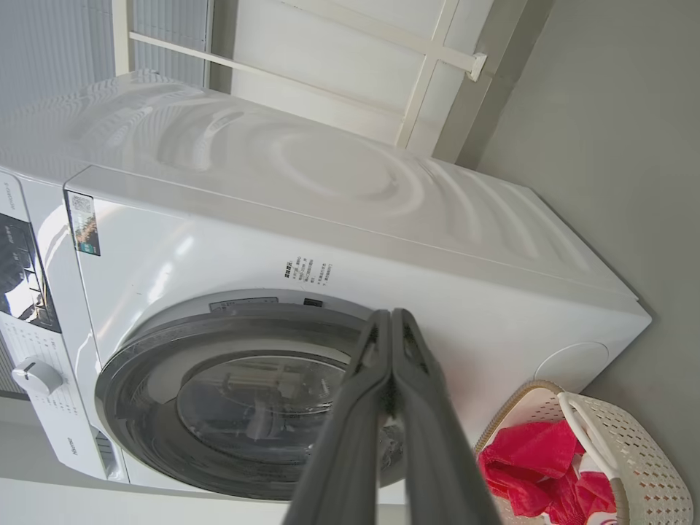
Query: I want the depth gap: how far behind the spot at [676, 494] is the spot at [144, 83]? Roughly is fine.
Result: 11 inches
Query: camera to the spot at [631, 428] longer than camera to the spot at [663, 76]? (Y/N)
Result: N
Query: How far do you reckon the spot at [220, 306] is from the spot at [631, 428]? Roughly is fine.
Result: 20 inches
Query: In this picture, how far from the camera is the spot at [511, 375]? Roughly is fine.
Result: 19 inches
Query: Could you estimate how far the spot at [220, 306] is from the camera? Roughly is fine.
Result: 15 inches
